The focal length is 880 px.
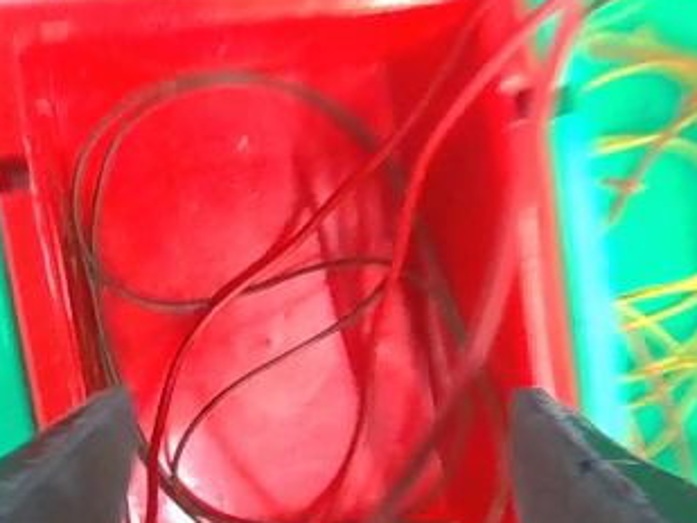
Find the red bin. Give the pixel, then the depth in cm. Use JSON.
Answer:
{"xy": [253, 3], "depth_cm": 19.0}

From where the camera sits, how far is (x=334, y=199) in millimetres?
270

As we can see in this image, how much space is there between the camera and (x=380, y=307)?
0.28 meters

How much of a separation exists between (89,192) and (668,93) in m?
0.19

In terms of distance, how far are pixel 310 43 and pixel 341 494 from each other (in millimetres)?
138

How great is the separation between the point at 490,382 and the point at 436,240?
0.04 m

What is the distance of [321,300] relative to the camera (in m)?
0.27

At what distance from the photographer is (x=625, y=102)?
292mm

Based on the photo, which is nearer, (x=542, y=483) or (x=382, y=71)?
(x=542, y=483)

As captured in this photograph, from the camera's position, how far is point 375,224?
275mm

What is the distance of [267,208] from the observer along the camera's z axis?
268 millimetres

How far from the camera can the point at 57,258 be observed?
0.599 ft

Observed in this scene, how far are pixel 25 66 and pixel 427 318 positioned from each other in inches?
5.67

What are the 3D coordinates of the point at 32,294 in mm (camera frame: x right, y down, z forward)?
(-65, 7, 179)

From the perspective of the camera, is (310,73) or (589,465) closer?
(589,465)

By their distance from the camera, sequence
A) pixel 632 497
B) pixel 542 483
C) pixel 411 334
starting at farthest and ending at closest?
1. pixel 411 334
2. pixel 542 483
3. pixel 632 497

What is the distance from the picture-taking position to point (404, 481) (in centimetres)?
27.8

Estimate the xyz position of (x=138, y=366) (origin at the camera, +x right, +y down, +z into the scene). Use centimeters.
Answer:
(-6.2, 3.1, 25.9)
